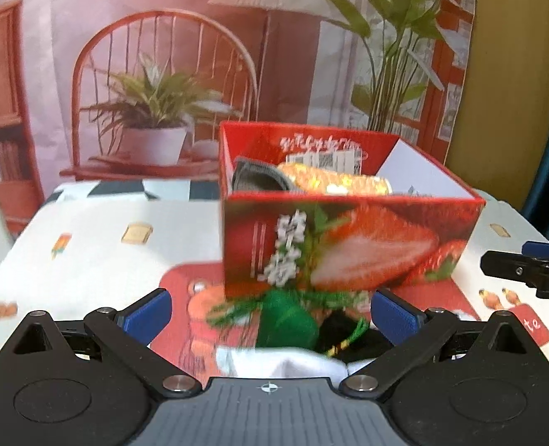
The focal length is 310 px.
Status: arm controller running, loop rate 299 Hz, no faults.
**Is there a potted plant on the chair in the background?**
Yes, a leafy plant in a pale pot sits on the chair.

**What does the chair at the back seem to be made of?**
The chair looks like it is made of wood.

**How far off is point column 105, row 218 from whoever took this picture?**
16.6 in.

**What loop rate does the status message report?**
299 Hz

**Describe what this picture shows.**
A red box with strawberry pictures holds a few packets on a patterned tablecloth, with other items lying in front of it, black gripper fingers with blue pads at the bottom, and a wooden chair and plants behind.

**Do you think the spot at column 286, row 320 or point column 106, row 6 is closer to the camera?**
The spot at column 286, row 320.

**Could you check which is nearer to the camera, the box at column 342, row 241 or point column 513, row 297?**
The box at column 342, row 241.

